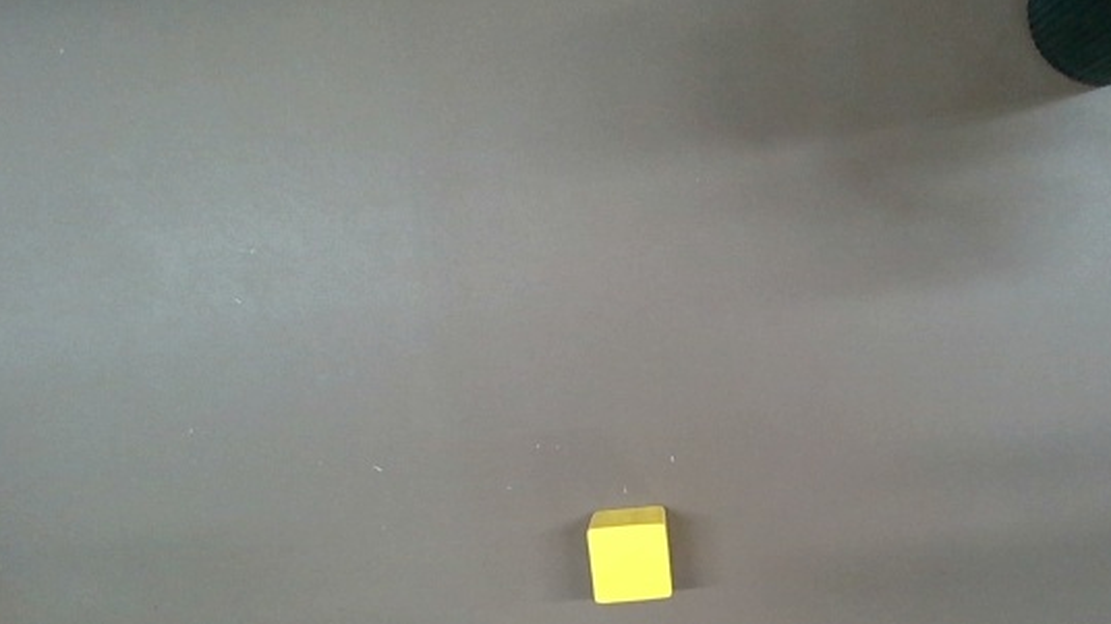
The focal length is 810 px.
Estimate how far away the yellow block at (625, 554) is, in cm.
50.9
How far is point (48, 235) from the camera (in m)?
0.523
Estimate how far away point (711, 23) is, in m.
0.495
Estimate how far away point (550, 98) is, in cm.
50.4
